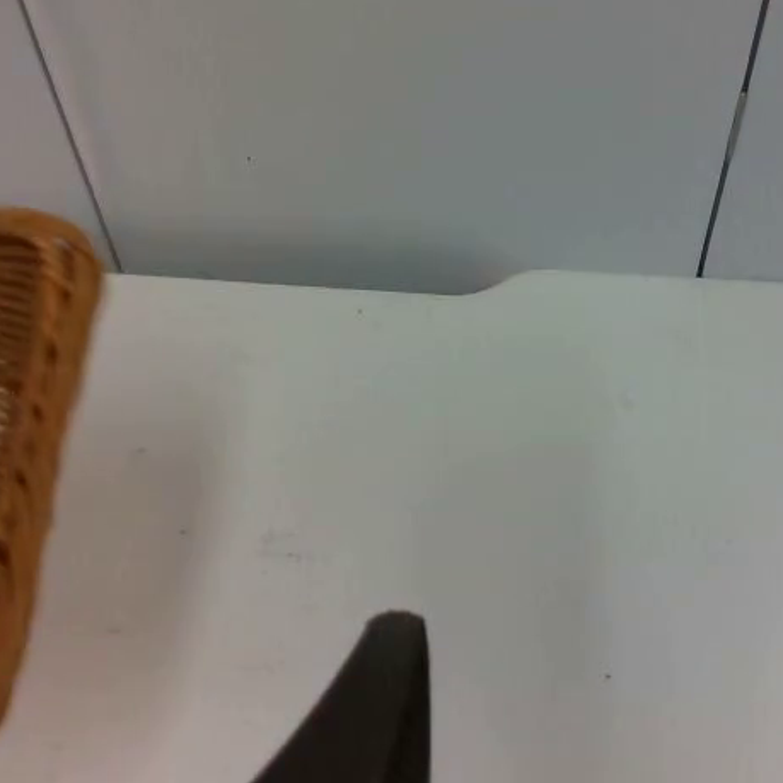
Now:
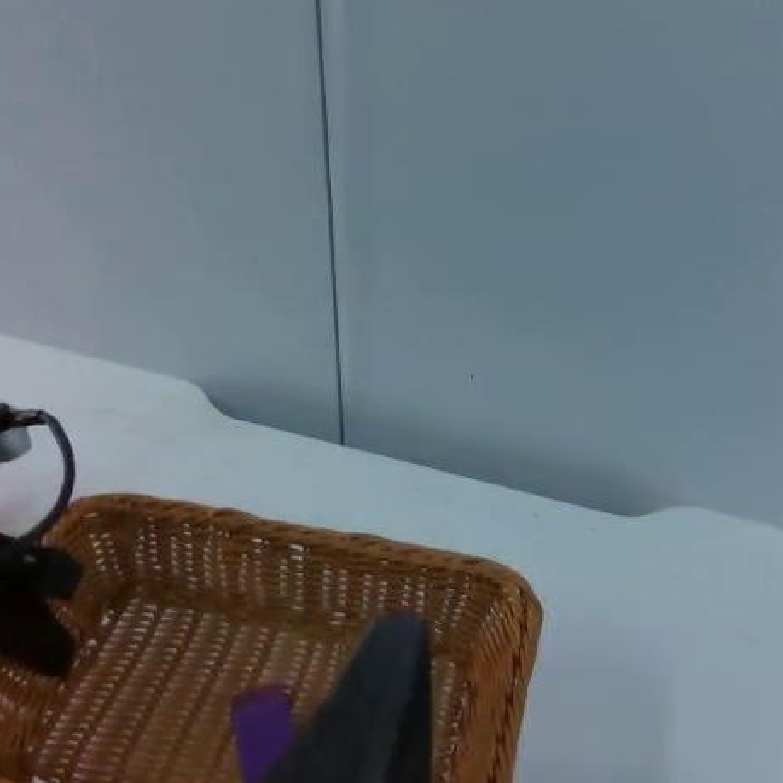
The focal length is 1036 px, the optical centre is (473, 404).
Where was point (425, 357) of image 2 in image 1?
[184, 147]
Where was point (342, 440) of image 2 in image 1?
[118, 274]
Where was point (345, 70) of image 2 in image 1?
out of view
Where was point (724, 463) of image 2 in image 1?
[563, 211]
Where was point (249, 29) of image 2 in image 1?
out of view
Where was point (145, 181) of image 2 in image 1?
out of view
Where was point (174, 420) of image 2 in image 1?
out of view
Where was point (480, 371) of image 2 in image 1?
[255, 152]
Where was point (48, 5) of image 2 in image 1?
out of view
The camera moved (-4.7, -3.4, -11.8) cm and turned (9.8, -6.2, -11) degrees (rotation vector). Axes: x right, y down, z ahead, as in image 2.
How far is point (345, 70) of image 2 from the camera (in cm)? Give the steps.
Same point in image 1: out of view, so can't triangulate
Estimated depth ≈ 65.4 cm
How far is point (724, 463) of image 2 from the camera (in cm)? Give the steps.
Same point in image 1: (563, 211)
Lens distortion: small
Without the rotation = (563, 211) rotated by (-9.8, 6.2, 11) degrees = (693, 419)
Parallax in y = 419 - 463 = -44 px
Pixels from centre = 419 - 404 = 15 px
Depth = (focal length × move down - pixels from centre × move ahead) / parallax = (1036 × (-3.4) - 15 × (-11.8)) / (-44) = (-3522.4 - (-177)) / (-44) = -3345.4 / (-44) = 76.0 cm
